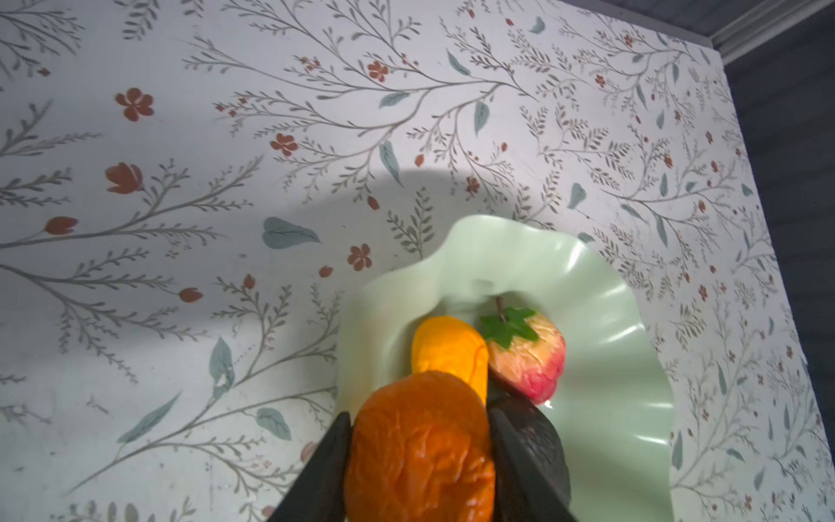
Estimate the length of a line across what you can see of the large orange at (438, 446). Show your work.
True size ≈ 3.7 cm
Edges: (351, 446), (490, 446)
Size in pixels = 490 - 351 = 139 px
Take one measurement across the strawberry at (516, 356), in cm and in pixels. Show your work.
True size ≈ 4.7 cm
Edges: (500, 381), (543, 315)
Size in pixels = √((543 - 500)² + (381 - 315)²) = 79 px
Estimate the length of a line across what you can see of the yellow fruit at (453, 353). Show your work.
True size ≈ 4.4 cm
Edges: (414, 337), (487, 368)
Size in pixels = √((487 - 414)² + (368 - 337)²) = 79 px
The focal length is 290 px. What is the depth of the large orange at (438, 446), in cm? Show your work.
Depth = focal length · true size / size in pixels = 290 · 3.7 / 139 = 7.7 cm
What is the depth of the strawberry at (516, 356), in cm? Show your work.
Depth = focal length · true size / size in pixels = 290 · 4.7 / 79 = 17.3 cm
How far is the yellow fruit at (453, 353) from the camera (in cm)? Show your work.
Depth = focal length · true size / size in pixels = 290 · 4.4 / 79 = 16.2 cm
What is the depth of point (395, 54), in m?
0.226
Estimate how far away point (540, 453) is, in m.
0.156
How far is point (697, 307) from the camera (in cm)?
33.2
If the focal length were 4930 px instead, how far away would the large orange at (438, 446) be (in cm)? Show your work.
Depth = focal length · true size / size in pixels = 4930 · 3.7 / 139 = 131.2 cm
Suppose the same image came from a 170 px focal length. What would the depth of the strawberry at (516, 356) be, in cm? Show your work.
Depth = focal length · true size / size in pixels = 170 · 4.7 / 79 = 10.1 cm
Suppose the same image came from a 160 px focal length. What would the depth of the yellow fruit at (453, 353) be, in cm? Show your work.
Depth = focal length · true size / size in pixels = 160 · 4.4 / 79 = 8.9 cm
